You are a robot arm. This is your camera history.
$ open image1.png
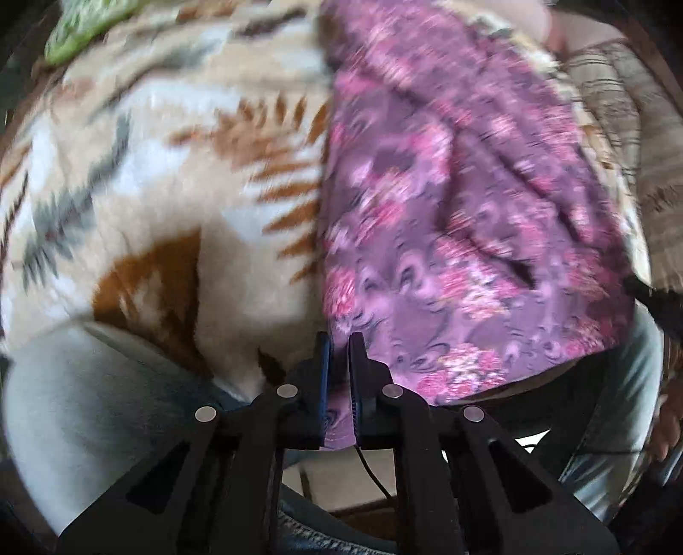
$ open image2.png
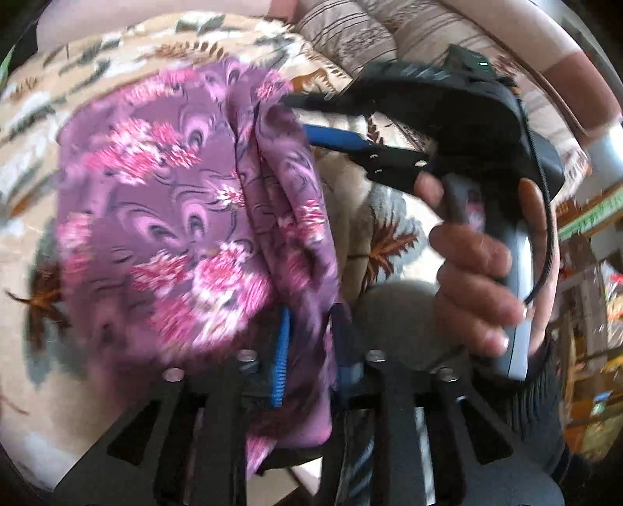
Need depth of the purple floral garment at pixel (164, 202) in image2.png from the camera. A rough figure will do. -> 11 cm
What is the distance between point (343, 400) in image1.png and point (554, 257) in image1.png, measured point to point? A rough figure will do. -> 20 cm
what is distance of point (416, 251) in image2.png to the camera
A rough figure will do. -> 28 cm
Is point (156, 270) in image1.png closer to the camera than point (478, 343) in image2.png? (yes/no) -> no
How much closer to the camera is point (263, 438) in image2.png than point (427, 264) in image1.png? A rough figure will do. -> 5 cm
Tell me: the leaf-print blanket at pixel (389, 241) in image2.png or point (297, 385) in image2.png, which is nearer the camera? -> point (297, 385) in image2.png
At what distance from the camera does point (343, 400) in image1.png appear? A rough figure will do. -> 12 cm
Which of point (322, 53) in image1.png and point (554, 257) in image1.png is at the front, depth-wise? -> point (554, 257) in image1.png
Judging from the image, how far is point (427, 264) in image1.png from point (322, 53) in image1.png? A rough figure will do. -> 24 cm
